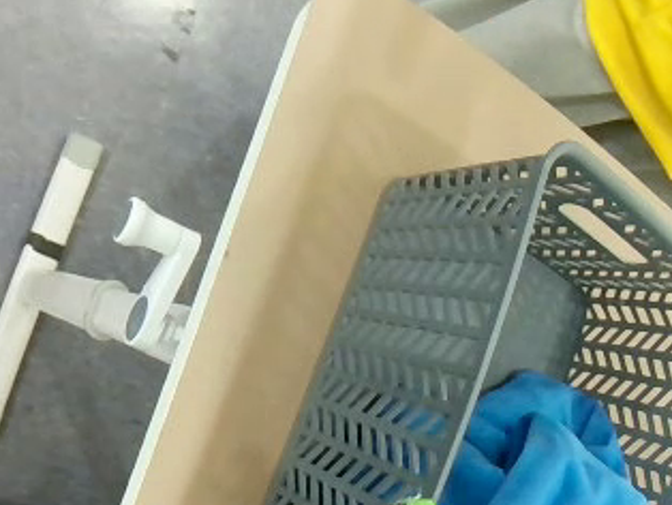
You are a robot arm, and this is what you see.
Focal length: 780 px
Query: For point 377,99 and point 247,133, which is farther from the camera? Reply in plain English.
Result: Checking point 377,99 against point 247,133, the farther from the camera turns out to be point 247,133.
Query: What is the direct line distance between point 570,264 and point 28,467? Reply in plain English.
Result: Straight-line distance, point 570,264 to point 28,467: 0.999 meters.
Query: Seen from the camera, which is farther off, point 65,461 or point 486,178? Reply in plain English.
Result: Depth comparison of point 65,461 and point 486,178: the farther is point 65,461.
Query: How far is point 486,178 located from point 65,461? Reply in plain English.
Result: From point 486,178 to point 65,461 it is 1.054 meters.
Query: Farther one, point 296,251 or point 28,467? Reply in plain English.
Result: Checking point 296,251 against point 28,467, the farther from the camera turns out to be point 28,467.
